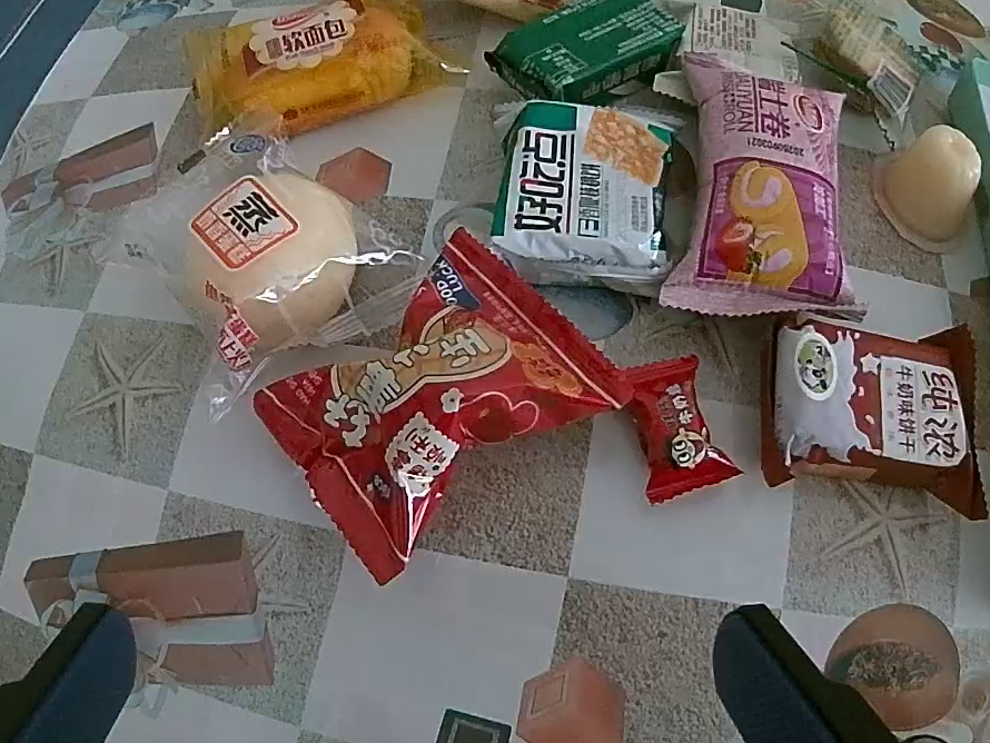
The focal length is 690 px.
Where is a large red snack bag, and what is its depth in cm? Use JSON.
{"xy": [488, 365], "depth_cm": 17.4}
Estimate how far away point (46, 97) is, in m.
0.323
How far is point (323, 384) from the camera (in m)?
0.194
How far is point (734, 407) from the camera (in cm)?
20.5
